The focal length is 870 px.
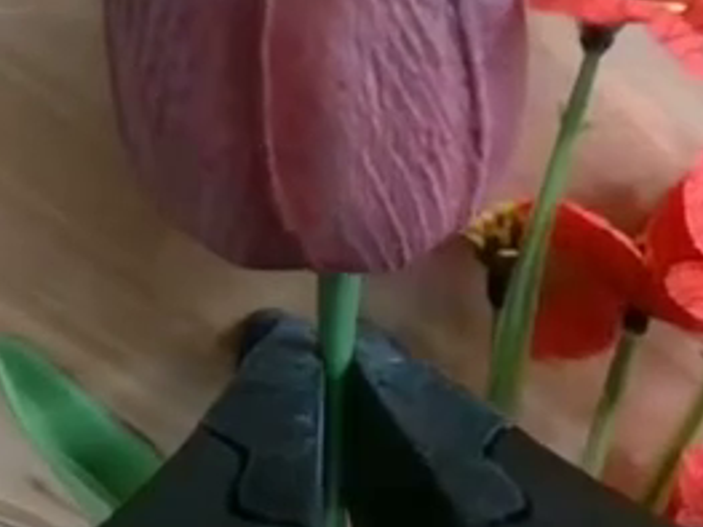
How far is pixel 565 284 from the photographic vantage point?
0.110m

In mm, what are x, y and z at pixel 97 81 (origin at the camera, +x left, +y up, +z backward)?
(27, 20, -90)

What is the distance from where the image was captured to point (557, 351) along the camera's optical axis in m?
0.114

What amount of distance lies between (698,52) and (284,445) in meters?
0.065

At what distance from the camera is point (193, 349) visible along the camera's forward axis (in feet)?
0.346

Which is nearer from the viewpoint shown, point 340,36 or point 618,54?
point 340,36

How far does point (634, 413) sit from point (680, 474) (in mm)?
10

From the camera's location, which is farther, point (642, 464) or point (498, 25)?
point (642, 464)

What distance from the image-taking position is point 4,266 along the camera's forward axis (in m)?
0.096

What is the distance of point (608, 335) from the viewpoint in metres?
0.114

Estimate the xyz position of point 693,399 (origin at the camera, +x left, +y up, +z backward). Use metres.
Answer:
(-0.046, -0.018, -0.124)

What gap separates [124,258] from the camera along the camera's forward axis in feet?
0.325

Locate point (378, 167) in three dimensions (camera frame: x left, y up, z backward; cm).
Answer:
(-0.2, 0.9, -7.8)

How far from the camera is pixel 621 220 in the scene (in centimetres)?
11.0

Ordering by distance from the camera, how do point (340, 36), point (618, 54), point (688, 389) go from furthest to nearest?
1. point (688, 389)
2. point (618, 54)
3. point (340, 36)

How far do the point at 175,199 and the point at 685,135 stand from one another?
63 millimetres

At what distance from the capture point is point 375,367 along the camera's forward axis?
90 millimetres

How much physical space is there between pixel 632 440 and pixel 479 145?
0.202 ft

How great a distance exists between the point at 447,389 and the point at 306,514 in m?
0.027

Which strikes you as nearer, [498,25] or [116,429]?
[498,25]

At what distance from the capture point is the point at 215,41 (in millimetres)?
74

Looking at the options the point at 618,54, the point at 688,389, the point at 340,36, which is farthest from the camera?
the point at 688,389
